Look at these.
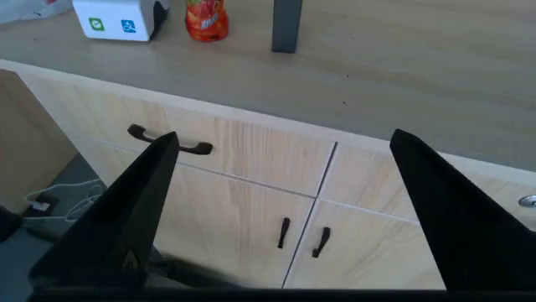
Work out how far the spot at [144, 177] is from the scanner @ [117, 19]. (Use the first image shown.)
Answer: 380 mm
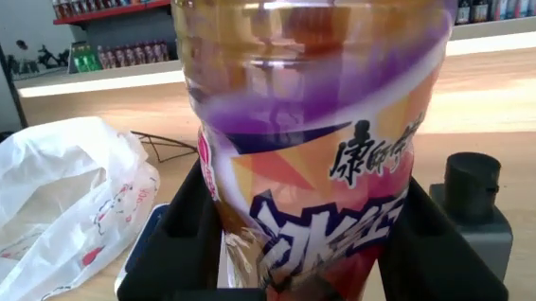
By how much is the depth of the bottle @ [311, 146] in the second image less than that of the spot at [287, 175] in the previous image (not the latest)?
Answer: 352 mm
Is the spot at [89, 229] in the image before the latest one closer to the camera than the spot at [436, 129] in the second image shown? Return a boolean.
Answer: true
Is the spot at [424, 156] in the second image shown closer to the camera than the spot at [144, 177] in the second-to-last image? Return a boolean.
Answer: false
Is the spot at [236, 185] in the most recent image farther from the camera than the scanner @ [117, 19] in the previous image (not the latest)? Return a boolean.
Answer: false
